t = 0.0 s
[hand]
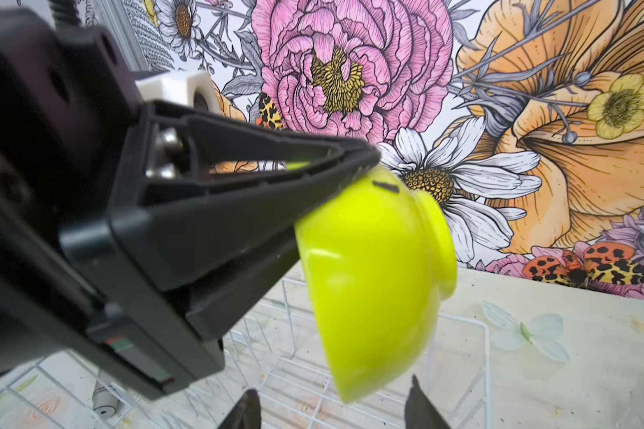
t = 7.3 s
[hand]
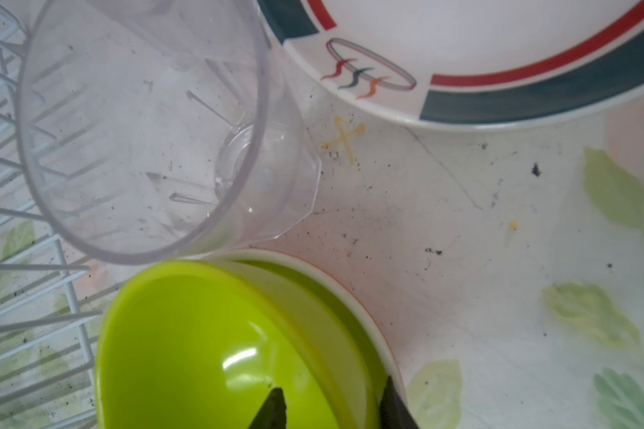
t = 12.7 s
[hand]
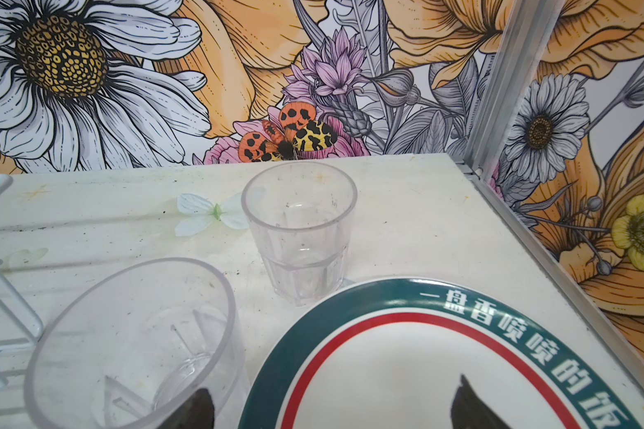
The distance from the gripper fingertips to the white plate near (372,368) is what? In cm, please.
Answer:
9.1
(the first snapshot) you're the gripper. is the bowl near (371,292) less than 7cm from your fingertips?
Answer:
yes
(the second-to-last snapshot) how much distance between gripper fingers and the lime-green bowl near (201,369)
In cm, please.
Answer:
6.6
